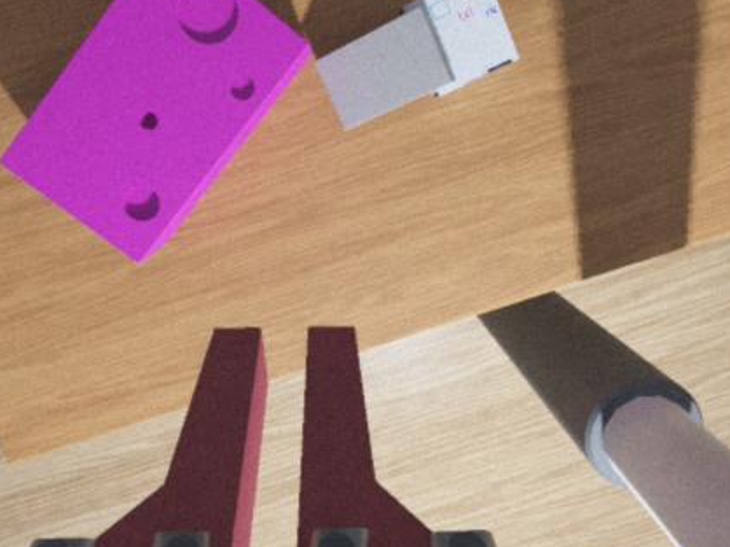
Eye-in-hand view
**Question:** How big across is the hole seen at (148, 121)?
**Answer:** Approx. 10 mm.

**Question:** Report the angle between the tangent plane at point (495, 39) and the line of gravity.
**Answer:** Approx. 90 degrees.

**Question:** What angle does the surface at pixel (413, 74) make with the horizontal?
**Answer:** Approx. 25 degrees.

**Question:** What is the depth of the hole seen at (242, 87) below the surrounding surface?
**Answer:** Approx. 3 mm.

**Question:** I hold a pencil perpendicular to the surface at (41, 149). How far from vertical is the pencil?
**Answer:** Approx. 0 degrees.

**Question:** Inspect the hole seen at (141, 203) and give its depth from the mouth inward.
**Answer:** Approx. 5 mm.

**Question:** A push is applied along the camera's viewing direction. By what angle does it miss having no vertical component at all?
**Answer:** Approx. 74 degrees.

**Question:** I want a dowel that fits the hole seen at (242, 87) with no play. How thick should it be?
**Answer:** Approx. 14 mm.

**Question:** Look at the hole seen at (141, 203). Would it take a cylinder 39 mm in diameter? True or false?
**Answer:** False.

